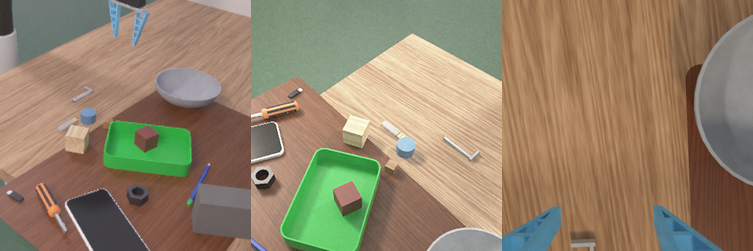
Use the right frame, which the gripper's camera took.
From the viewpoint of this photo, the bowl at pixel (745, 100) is 24.2 centimetres away.
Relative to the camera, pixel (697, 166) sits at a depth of 25.0 centimetres.
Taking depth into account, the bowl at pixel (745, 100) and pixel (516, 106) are 23.0 centimetres apart.
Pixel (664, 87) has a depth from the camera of 24.5 centimetres.
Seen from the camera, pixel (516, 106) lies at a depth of 24.4 centimetres.
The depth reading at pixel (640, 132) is 24.7 centimetres.
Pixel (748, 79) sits 24.1 centimetres from the camera.
